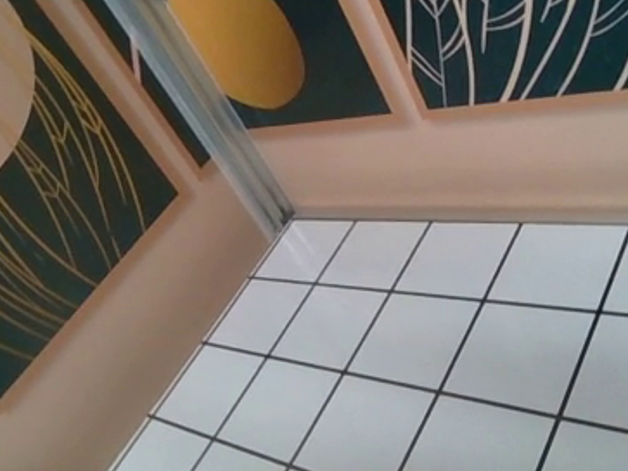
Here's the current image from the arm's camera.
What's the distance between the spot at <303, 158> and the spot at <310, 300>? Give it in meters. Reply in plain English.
Looks like 0.193 meters.
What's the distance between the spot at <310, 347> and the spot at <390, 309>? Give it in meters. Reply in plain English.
Looks like 0.087 meters.
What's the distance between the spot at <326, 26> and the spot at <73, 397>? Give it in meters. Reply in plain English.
Looks like 0.461 meters.
